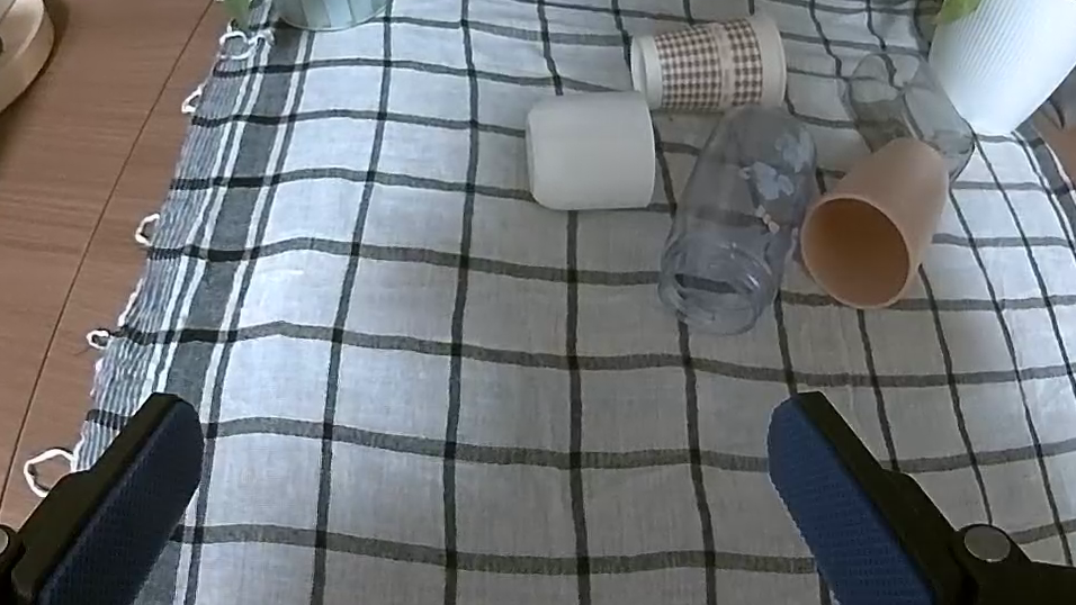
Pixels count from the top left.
- deeper object, the checked cloth at (483, 538) vs the white cup at (590, 146): the white cup
- the white cup at (590, 146) grasp width: 2.7 in
- range the checked cloth at (483, 538) to the white cup at (590, 146): 8.1 in
